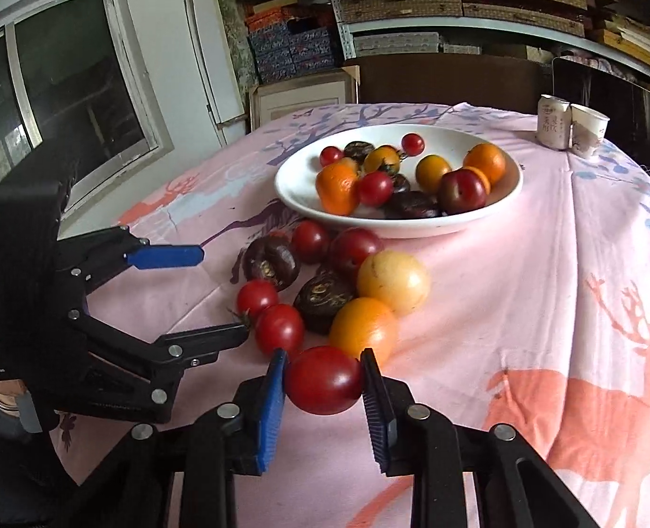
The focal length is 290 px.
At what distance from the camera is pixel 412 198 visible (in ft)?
0.718

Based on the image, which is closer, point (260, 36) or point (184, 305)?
point (184, 305)

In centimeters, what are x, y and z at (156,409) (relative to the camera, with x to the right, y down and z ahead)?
(-7.4, 6.2, 10.0)

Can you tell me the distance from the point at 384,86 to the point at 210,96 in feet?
2.954

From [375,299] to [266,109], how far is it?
5.150 feet

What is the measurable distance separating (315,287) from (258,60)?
177.2cm

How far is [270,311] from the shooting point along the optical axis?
0.161 meters

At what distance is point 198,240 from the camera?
302 mm

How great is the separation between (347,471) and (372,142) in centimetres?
37.7

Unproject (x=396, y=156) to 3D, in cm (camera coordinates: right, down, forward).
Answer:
(7.4, -11.2, 28.2)

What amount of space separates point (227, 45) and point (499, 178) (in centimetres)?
168.9

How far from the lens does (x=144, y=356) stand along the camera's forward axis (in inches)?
4.31

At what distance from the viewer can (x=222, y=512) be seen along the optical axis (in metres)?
0.038

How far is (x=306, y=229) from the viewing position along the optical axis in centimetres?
22.1

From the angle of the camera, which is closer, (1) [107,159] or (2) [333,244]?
(2) [333,244]

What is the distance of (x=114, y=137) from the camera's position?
1.030m

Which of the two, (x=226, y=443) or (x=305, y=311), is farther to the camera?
(x=305, y=311)

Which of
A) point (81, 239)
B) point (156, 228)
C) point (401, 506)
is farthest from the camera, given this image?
point (156, 228)

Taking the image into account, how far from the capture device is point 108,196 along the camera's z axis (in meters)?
0.995

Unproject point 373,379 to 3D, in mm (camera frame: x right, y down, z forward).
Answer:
(16, 39, 92)

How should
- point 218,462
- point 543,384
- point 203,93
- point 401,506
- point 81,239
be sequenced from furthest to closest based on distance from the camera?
point 203,93 > point 81,239 > point 543,384 > point 401,506 > point 218,462

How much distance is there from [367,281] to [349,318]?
27mm

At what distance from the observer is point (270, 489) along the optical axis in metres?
0.102
